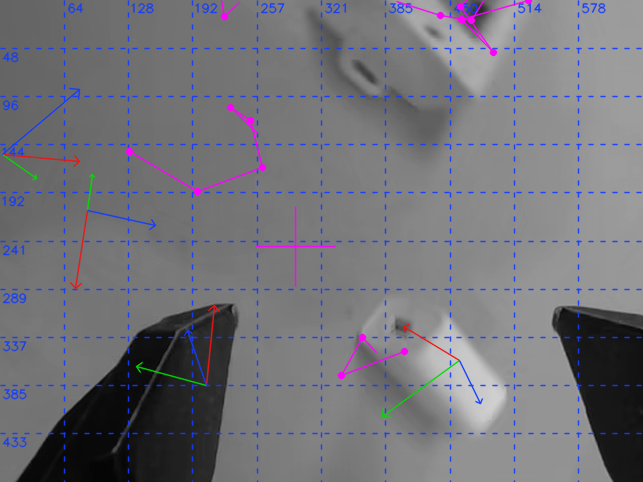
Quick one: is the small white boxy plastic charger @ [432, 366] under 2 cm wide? No
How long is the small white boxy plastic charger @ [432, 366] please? 6.5 cm
